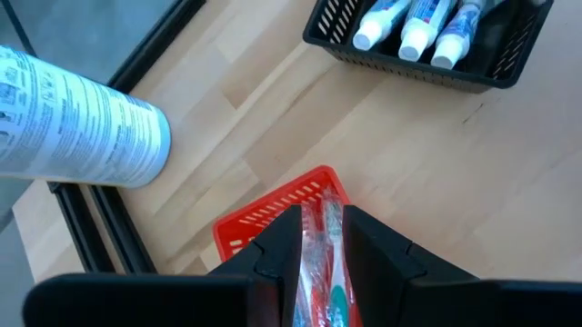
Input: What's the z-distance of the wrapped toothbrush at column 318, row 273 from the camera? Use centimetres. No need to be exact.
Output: Somewhere near 22 cm.
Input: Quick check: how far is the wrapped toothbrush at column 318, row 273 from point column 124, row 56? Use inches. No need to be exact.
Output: I get 76 in.
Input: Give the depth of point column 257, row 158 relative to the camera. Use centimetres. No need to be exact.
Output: The depth is 30 cm.
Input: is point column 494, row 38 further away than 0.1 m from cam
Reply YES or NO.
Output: YES
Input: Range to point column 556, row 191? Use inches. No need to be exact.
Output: About 8 in from the camera.
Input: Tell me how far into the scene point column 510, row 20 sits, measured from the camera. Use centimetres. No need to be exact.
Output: It's about 23 cm away.
